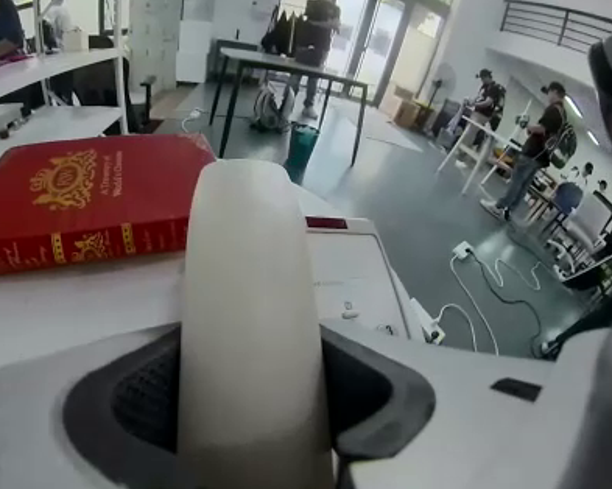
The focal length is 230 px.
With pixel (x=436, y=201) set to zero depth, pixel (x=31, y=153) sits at -2.05 m.
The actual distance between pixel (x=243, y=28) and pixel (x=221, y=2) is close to 0.59 m.
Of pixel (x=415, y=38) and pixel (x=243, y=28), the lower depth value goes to pixel (x=243, y=28).
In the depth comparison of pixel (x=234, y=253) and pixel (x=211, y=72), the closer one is pixel (x=234, y=253).
